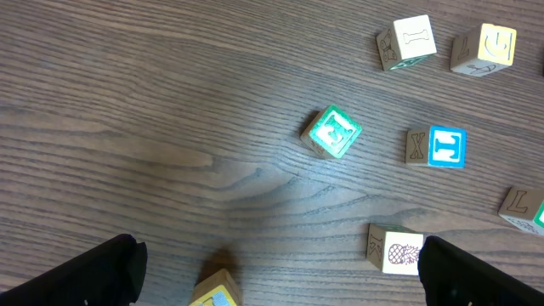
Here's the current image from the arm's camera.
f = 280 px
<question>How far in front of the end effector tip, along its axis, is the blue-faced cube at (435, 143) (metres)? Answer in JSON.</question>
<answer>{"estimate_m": 0.121}</answer>
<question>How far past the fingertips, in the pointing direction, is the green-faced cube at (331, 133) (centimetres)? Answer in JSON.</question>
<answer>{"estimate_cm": 11.8}</answer>
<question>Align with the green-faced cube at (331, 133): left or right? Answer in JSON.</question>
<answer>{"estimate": "right"}</answer>
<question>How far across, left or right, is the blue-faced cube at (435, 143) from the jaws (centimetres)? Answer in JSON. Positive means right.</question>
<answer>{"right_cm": 12.4}</answer>
